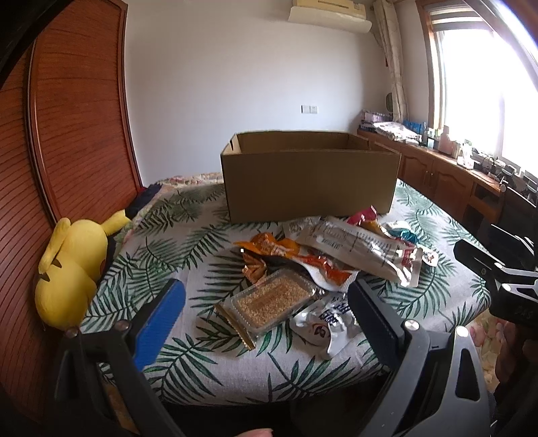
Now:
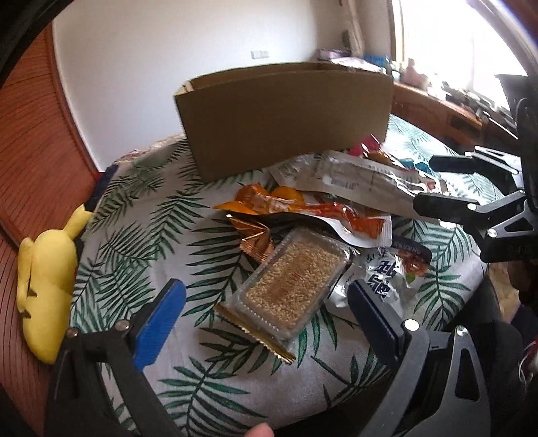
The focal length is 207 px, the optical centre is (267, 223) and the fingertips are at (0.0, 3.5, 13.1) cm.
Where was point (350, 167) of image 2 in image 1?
[339, 231]
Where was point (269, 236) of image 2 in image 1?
[265, 270]
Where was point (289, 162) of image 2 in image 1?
[297, 221]
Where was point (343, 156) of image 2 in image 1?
[338, 222]
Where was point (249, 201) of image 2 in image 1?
[259, 244]
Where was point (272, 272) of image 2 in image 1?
[258, 292]
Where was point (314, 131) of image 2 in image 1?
[324, 199]
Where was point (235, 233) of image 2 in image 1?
[243, 264]
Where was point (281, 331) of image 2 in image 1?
[251, 326]
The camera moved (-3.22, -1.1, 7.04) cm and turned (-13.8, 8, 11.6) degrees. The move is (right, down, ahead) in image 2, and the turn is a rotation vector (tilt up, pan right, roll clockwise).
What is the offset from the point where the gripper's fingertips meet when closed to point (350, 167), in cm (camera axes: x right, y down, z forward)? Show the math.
In image 1: (339, 231)
Lens distortion: too large to triangulate
Estimated depth ≈ 19.2 cm
Right of the camera ≈ 8.5 cm
Down from the camera ≈ -5.7 cm
From the fingertips = (right, down, depth) - fingertips = (8.5, -5.7, 19.2) - (0.0, 3.5, 13.1) = (8.5, -9.2, 6.1) cm
Between the fingers? no
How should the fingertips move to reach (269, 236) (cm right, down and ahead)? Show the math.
In image 1: (265, 270)
Lens distortion: small
Without the rotation = (265, 270) rotated by (13.8, -8, -11.6) degrees = (241, 222)
Shift in x = 241 - 269 = -28 px
Pixels from centre = 241 - 267 = -26 px
Depth = (focal length × move right - pixels from centre × move ahead) / shift = (207 × (-3.22) - (-26) × 7.04) / (-28) = (-666.54 - (-183.04)) / (-28) = -483.5 / (-28) = 17.3 cm
Right of the camera = (x - centre x) × depth / focal length = (269 - 267) × 17.3 / 207 = 0.2 cm
Down from the camera = (y - centre y) × depth / focal length = (236 - 223) × 17.3 / 207 = 1.1 cm
From the fingertips = (right, down, depth) - fingertips = (0.2, 1.1, 17.3) - (0.0, 3.5, 13.1) = (0.2, -2.4, 4.2) cm
Between the fingers? no
